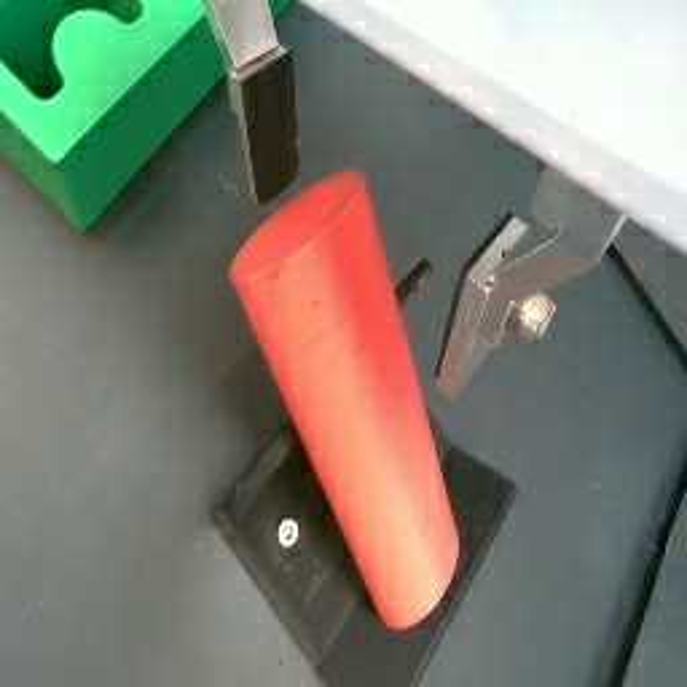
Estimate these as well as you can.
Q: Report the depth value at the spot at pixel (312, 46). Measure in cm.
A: 29.2 cm
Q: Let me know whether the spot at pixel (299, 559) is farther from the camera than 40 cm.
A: No
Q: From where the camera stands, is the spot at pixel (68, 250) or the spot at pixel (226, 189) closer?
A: The spot at pixel (68, 250)
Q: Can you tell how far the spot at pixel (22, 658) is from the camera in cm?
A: 17.4 cm
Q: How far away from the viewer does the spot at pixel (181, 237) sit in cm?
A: 23.4 cm
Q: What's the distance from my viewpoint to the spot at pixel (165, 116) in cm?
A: 22.8 cm
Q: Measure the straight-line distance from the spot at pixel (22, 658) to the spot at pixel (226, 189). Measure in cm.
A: 19.6 cm
